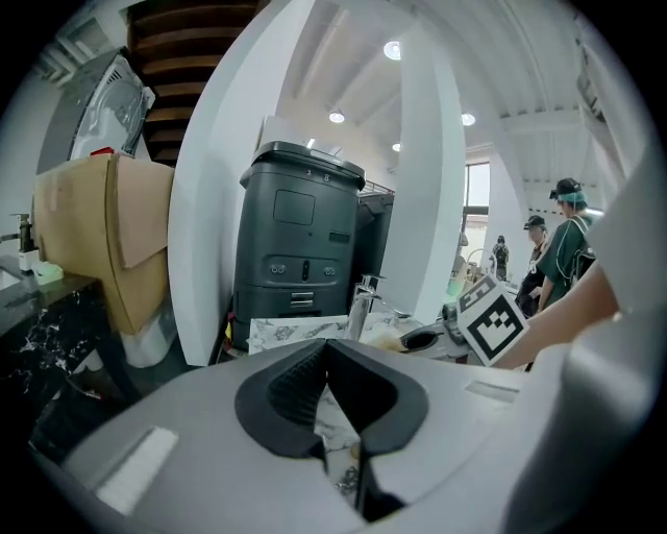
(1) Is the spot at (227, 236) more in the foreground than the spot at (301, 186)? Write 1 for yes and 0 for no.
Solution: 0
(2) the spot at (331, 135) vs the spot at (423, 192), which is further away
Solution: the spot at (331, 135)
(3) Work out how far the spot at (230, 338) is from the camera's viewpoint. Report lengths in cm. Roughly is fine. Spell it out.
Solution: sixty-four centimetres
